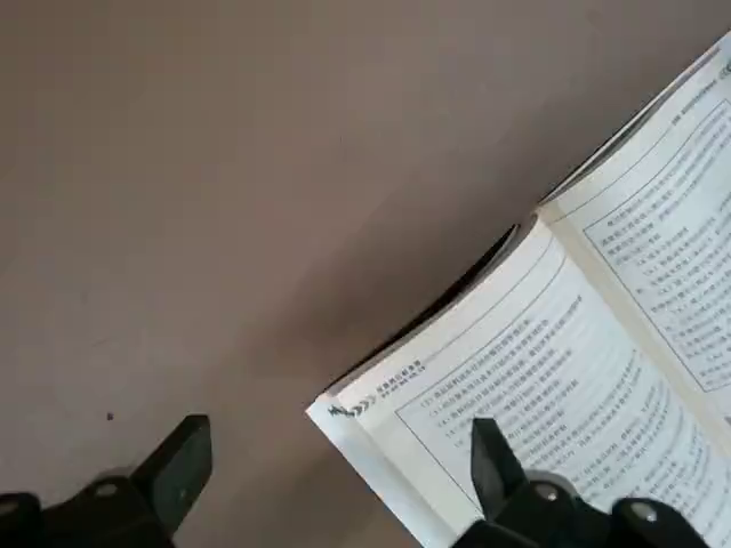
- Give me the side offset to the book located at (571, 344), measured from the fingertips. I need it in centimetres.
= right 10.6
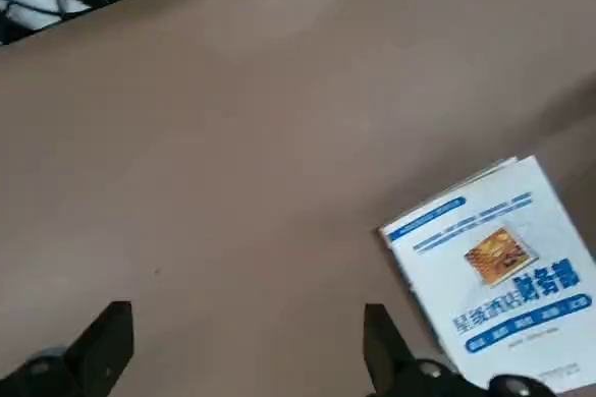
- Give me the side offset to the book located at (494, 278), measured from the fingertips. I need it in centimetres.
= right 24.3
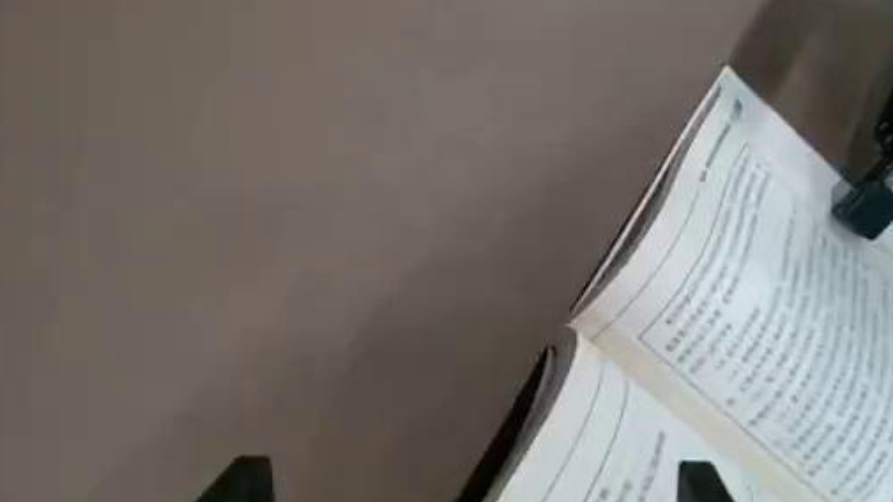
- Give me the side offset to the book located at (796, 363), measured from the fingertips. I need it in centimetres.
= right 12.1
